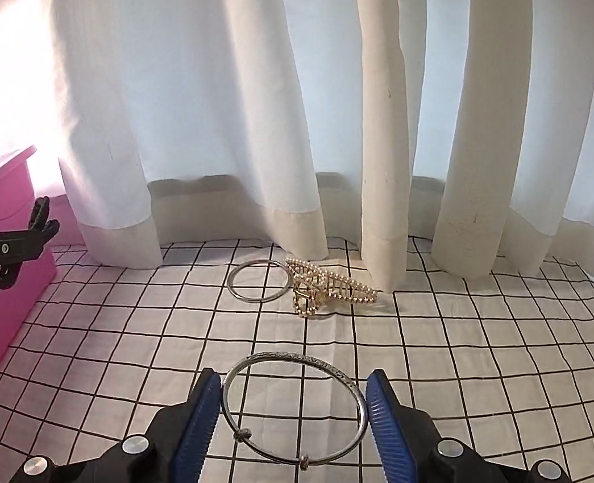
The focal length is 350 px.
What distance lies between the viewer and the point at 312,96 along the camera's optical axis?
37.8 cm

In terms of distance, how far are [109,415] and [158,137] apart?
0.321m

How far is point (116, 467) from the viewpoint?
5.6 centimetres

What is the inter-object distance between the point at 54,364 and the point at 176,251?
0.714 ft

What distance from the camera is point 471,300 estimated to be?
14.02 inches

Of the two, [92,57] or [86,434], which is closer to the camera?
[86,434]

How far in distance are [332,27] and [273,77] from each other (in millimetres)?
111

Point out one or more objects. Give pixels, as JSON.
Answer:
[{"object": "plain silver ring bangle", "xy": [260, 281]}]

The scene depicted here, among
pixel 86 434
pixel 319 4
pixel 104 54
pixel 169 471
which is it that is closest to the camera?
pixel 169 471

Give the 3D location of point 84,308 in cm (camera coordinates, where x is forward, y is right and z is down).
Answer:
(35.2, -25.1, 6.9)

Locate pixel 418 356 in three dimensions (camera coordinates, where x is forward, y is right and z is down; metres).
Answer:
(0.294, 0.113, 0.102)

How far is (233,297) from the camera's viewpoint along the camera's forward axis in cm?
36.5

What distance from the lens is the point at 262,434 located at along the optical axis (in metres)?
0.233

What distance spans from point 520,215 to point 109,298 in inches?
20.41

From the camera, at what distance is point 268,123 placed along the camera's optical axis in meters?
0.324

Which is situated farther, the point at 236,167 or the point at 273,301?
the point at 236,167

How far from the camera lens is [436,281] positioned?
384 mm

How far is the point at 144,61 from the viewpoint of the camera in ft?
1.148
